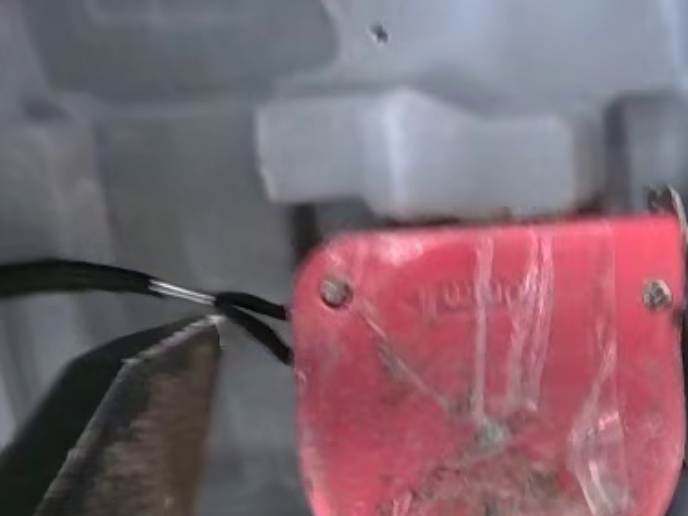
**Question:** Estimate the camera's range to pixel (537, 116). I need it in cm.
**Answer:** 9.9 cm

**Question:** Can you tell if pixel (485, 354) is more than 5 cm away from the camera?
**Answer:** yes

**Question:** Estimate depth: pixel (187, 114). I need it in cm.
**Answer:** 10.7 cm

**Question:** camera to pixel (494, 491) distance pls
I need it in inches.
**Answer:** 3.7 in

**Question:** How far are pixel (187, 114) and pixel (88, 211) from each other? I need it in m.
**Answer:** 0.021 m

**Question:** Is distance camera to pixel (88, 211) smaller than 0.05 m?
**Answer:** no

